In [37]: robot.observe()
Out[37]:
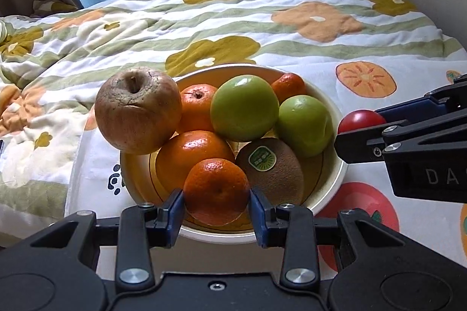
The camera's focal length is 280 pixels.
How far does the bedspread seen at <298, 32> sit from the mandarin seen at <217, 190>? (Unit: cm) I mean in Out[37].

Roughly 72.8 cm.

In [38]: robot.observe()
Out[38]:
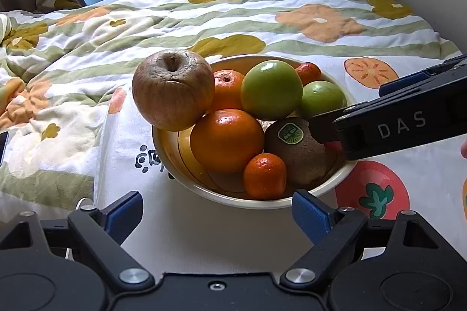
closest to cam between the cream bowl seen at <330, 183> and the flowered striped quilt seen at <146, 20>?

The closer one is the cream bowl.

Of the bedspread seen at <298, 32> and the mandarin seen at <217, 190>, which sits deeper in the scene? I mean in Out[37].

The more distant is the bedspread.

